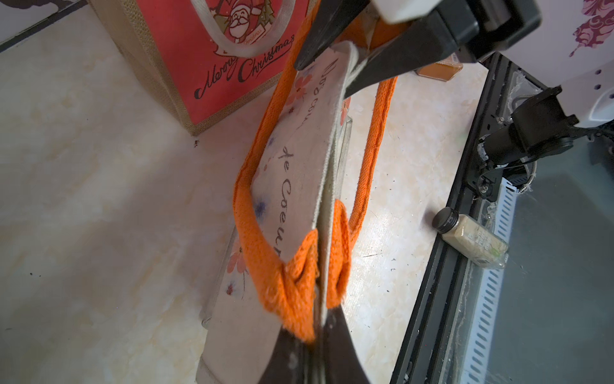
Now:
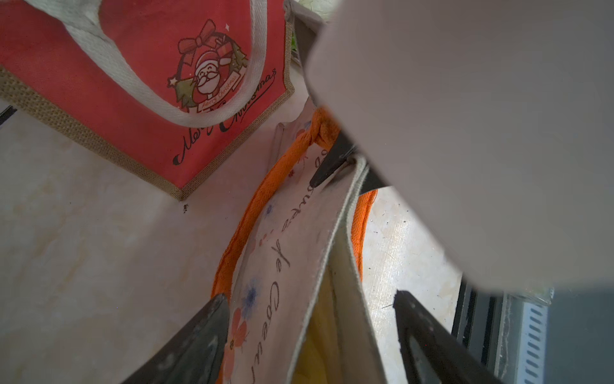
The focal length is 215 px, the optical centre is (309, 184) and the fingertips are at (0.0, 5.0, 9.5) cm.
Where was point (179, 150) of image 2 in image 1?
[202, 85]
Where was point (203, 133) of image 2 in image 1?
[224, 76]
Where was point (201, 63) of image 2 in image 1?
[237, 5]
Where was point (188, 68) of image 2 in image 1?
[226, 5]
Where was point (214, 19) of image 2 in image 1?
out of view
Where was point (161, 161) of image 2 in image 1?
[186, 89]
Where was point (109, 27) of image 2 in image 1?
out of view
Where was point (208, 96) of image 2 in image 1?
[235, 40]
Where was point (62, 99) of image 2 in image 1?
out of view
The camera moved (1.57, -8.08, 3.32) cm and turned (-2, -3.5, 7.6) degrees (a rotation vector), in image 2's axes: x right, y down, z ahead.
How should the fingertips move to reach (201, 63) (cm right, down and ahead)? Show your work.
Same point in image 1: (237, 5)
Lens distortion: small, but non-square pixels can throw off triangulation
Estimated depth ≈ 22.7 cm
Right of the camera ≈ -11.4 cm
Down from the camera ≈ -12.0 cm
From the fingertips = (right, down, depth) − fingertips = (-11.4, -12.0, 22.7) − (0.0, 5.0, 9.5) = (-11.4, -17.0, 13.2) cm
If I closed now, would that point be between the fingertips? no
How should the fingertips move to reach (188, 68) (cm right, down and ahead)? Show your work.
Same point in image 1: (226, 5)
Lens distortion: small, but non-square pixels can throw off triangulation
Estimated depth ≈ 21.7 cm
Right of the camera ≈ -12.3 cm
Down from the camera ≈ -11.0 cm
From the fingertips = (right, down, depth) − fingertips = (-12.3, -11.0, 21.7) − (0.0, 5.0, 9.5) = (-12.3, -16.0, 12.2) cm
If I closed now, would that point be between the fingertips? no
